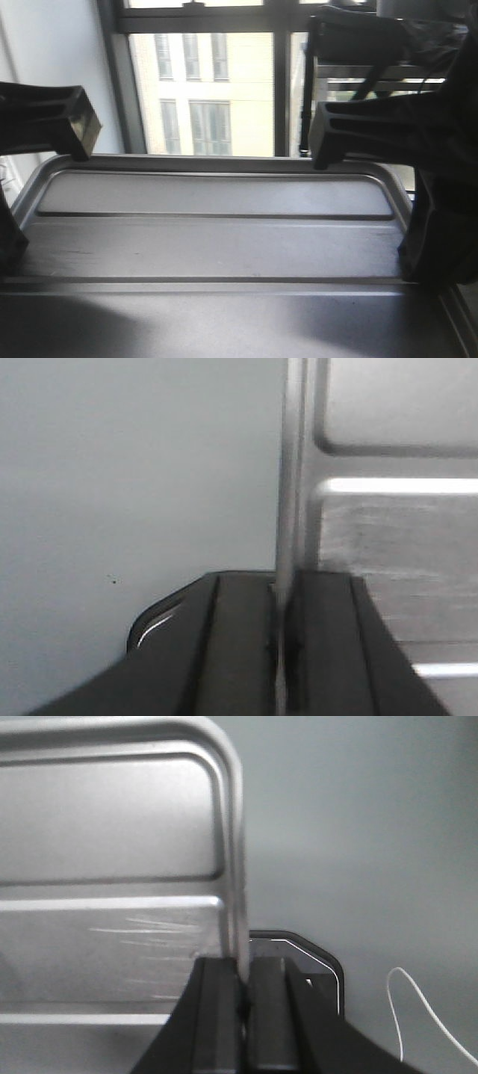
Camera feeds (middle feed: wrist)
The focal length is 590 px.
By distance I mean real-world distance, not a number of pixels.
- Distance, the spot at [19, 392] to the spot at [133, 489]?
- 21.5 cm
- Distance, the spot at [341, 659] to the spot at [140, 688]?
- 2.8 cm
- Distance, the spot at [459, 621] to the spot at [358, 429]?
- 5.6 cm
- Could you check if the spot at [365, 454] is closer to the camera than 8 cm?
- No.
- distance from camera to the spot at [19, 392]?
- Maybe 88.0 cm.
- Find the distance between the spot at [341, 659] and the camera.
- Somewhere near 8.5 cm.
